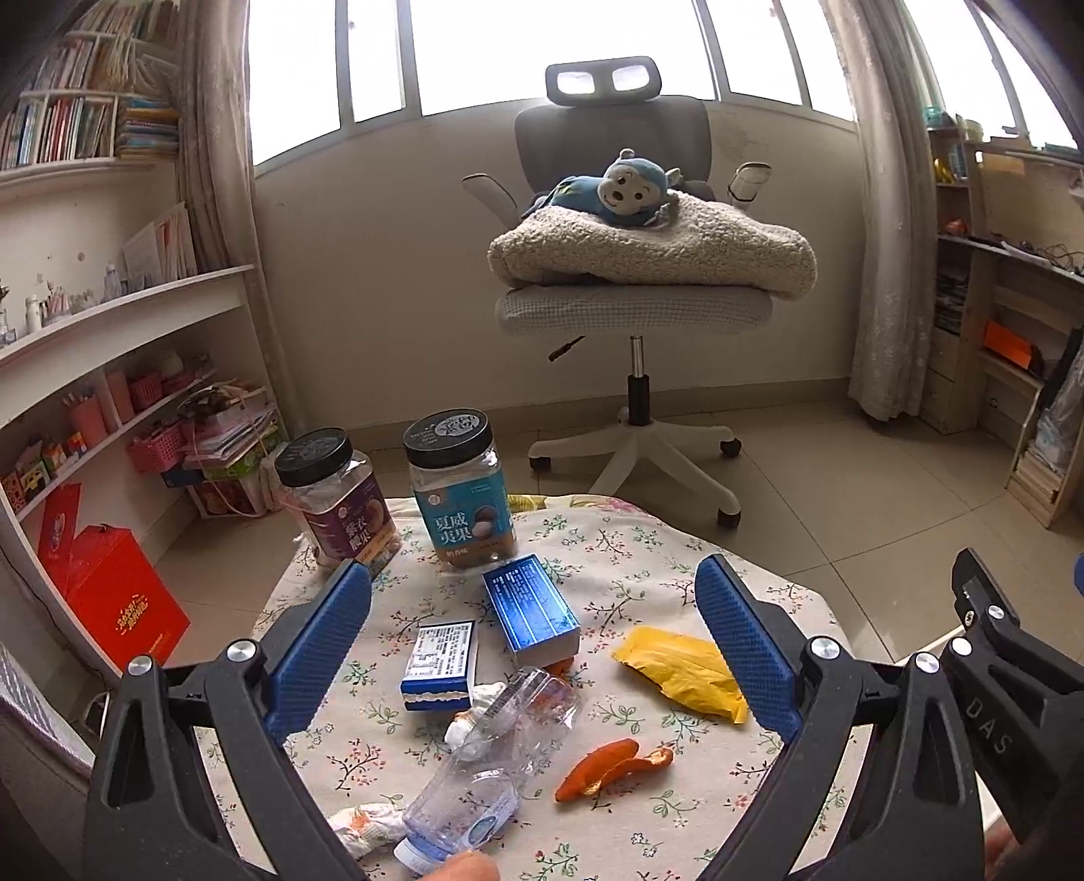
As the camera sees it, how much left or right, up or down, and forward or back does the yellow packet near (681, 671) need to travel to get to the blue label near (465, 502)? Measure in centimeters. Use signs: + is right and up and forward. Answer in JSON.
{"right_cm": -18.9, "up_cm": 12.7, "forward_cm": 12.8}

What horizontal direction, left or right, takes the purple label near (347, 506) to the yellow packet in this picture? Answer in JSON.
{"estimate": "right"}

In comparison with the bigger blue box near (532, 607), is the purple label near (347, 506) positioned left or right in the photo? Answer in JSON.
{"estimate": "left"}

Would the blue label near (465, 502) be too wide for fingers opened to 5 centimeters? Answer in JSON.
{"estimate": true}

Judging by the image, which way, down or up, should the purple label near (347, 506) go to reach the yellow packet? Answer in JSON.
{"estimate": "down"}

